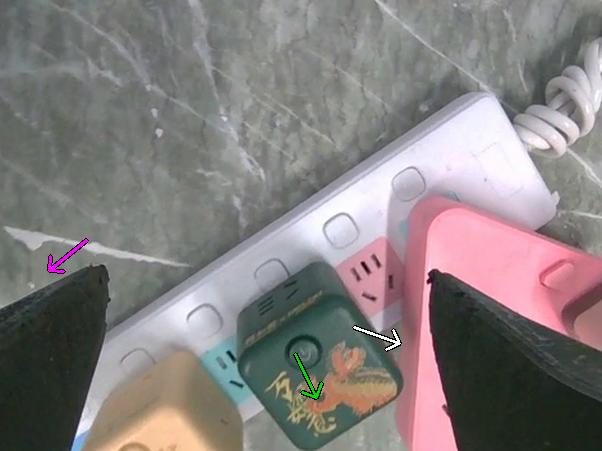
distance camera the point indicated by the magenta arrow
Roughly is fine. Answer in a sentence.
Looking through the camera, the point indicated by the magenta arrow is about 30 centimeters away.
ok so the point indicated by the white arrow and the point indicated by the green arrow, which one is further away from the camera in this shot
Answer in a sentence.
Of the point indicated by the white arrow and the point indicated by the green arrow, the more remote from the camera is the point indicated by the white arrow.
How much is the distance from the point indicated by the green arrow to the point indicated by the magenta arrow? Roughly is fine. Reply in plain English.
Straight-line distance, the point indicated by the green arrow to the point indicated by the magenta arrow: 17 centimeters.
